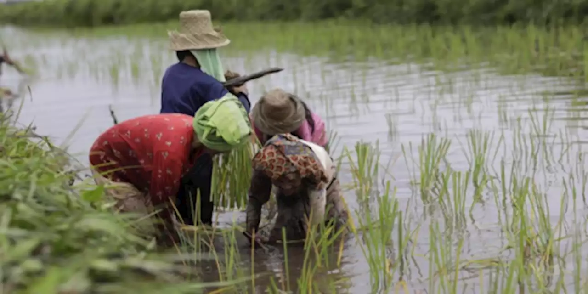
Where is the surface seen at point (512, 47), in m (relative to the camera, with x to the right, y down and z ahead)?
(2.95, -1.34, 20.91)

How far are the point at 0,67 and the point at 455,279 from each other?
6719 millimetres

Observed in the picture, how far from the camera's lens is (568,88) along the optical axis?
48.3 ft

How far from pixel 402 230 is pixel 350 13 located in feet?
93.9

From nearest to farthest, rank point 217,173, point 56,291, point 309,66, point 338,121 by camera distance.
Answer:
point 56,291
point 217,173
point 338,121
point 309,66

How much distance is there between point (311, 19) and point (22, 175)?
114 feet

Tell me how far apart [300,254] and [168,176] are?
1.02m

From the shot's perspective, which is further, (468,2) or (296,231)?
(468,2)

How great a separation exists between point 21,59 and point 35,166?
81.1 feet

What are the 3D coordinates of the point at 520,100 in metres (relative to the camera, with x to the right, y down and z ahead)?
(2.01, -0.41, 13.81)

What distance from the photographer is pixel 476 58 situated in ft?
64.7

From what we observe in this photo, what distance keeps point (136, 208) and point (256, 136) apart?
1.42m

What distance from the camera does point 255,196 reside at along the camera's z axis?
743 centimetres

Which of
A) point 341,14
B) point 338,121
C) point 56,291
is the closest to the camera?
point 56,291

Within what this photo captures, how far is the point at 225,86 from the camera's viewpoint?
8.41 meters

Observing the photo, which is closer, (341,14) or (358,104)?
(358,104)

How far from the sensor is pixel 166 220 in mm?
7691

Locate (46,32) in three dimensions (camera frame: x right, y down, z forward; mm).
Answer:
(-7542, -3488, 47219)

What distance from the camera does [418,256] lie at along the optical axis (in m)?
7.13

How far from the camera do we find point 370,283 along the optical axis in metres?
6.38

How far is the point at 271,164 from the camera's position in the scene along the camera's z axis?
22.6ft

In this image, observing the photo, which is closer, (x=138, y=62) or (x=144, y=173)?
(x=144, y=173)

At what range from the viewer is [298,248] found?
25.2 ft
